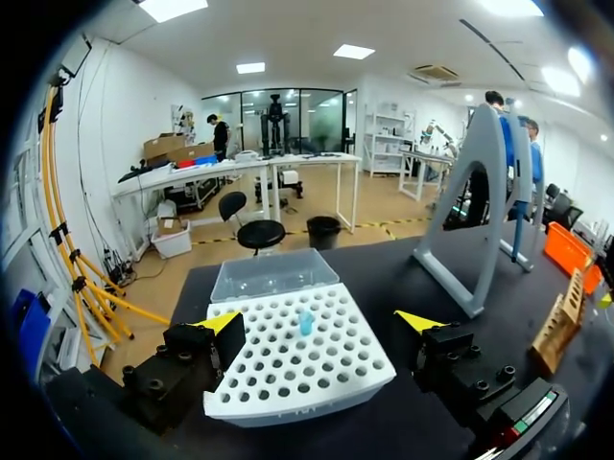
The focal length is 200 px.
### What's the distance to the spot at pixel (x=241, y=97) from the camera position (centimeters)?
415.0 centimeters

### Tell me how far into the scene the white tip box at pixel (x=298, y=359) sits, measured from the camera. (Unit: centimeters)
12.5 centimeters

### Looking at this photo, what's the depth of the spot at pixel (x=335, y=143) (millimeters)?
5485 millimeters

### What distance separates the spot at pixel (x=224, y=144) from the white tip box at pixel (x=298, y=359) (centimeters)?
421.8 centimeters

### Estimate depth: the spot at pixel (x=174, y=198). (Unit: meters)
2.283 meters

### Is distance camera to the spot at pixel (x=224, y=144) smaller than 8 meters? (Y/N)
Y

